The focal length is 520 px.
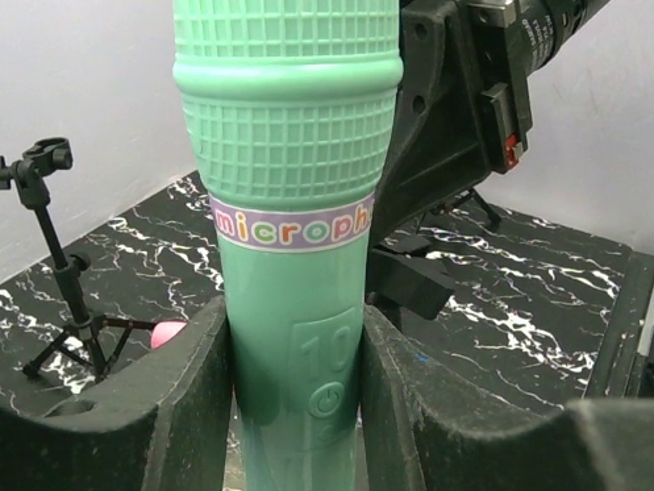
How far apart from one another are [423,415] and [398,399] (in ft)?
0.049

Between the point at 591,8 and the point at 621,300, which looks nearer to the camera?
the point at 591,8

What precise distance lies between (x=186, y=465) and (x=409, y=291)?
23.0 centimetres

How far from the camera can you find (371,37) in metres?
0.089

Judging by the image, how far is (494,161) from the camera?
270 mm

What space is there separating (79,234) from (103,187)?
82 mm

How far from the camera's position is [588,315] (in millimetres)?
652

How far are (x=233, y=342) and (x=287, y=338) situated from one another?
1.7 centimetres

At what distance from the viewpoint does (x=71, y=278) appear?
47.1 centimetres

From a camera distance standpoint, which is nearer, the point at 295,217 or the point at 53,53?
the point at 295,217

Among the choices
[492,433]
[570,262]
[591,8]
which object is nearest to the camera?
[492,433]

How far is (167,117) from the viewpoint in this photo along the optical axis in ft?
2.824

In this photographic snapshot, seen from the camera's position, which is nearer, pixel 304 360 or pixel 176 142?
pixel 304 360

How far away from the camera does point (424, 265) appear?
0.298 metres

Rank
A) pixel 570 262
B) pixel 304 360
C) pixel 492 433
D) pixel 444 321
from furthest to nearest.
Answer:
pixel 570 262 > pixel 444 321 > pixel 304 360 > pixel 492 433

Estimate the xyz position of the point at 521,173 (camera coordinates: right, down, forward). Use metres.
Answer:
(0.306, -0.113, 0.823)

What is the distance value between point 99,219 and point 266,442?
0.768 m

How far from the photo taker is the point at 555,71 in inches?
28.49

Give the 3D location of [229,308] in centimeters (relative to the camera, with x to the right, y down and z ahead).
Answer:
(-2.3, 1.5, 11.9)

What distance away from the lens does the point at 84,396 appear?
3.02 inches

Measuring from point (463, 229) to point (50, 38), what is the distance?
0.635 metres

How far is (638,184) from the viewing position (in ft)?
2.448

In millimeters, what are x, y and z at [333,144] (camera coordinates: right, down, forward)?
(1, -18, 93)
